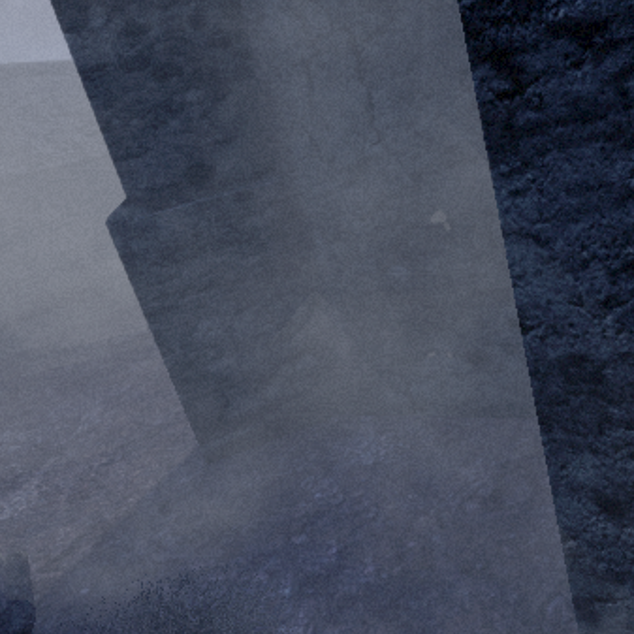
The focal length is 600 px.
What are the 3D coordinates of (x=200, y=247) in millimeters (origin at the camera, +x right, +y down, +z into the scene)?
(-910, -579, 5052)

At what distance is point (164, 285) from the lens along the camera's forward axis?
16.8ft

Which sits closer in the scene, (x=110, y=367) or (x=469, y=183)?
(x=469, y=183)

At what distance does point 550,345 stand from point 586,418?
0.90 feet

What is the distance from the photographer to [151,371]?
8.36m

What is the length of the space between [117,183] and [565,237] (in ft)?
119

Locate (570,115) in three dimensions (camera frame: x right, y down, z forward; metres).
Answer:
(0.67, -0.53, 1.49)

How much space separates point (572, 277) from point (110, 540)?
4.44 metres

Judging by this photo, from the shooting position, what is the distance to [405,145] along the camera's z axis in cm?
434

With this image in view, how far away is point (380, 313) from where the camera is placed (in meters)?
5.05

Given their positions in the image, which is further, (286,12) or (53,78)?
(53,78)

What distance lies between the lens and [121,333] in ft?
34.4

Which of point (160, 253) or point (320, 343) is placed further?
point (320, 343)

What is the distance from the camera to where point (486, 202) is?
13.8ft

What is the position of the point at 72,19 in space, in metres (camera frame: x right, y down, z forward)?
(-1.71, -2.13, 4.49)

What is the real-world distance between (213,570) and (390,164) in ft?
10.2

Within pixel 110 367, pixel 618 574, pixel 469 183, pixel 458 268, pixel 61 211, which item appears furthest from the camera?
pixel 61 211

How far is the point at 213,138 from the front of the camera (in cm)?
485

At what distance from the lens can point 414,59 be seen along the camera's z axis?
4.04 metres

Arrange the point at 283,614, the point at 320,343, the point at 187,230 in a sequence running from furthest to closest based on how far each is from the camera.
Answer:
the point at 320,343 → the point at 187,230 → the point at 283,614

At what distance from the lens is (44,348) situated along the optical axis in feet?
35.8

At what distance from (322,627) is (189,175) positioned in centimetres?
335

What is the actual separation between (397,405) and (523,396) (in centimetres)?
116
